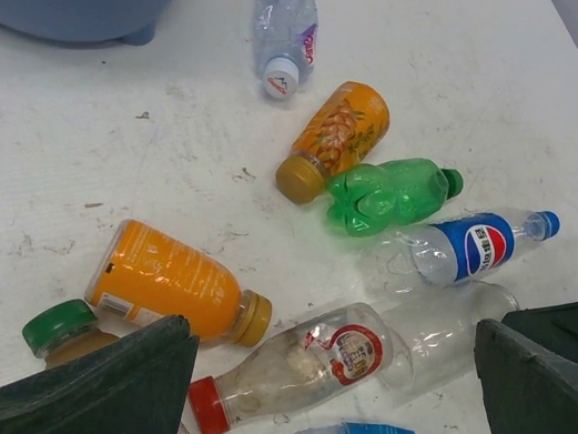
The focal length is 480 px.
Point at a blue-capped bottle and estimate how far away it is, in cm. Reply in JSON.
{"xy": [446, 252], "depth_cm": 41.3}
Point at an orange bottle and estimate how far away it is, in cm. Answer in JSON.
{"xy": [159, 278], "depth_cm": 30.3}
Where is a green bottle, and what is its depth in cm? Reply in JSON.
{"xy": [391, 193], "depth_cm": 40.7}
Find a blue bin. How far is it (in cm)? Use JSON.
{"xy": [68, 21], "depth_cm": 35.8}
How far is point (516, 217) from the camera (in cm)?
48.4
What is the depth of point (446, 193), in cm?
45.9
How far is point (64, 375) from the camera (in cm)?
9.5
